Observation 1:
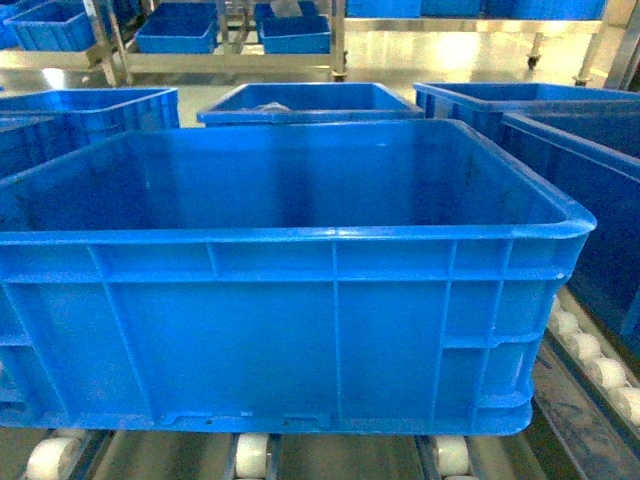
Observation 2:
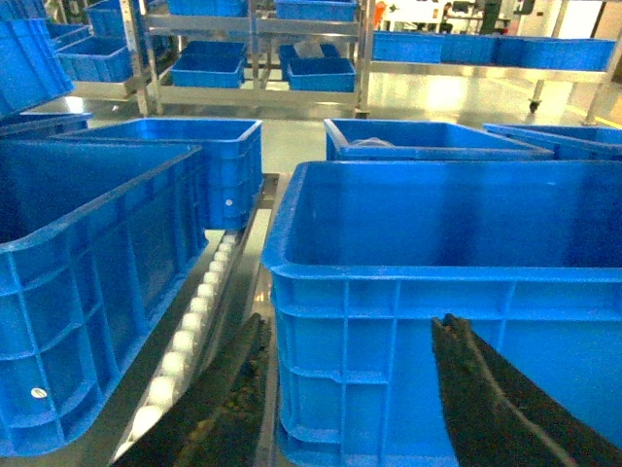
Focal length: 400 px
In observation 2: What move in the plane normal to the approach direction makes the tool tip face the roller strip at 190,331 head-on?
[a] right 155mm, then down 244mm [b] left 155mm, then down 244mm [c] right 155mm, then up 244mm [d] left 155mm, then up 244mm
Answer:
b
